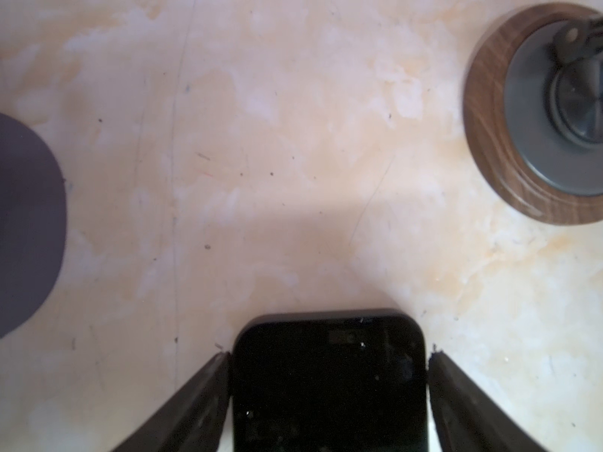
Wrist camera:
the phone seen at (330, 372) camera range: 3.6 inches
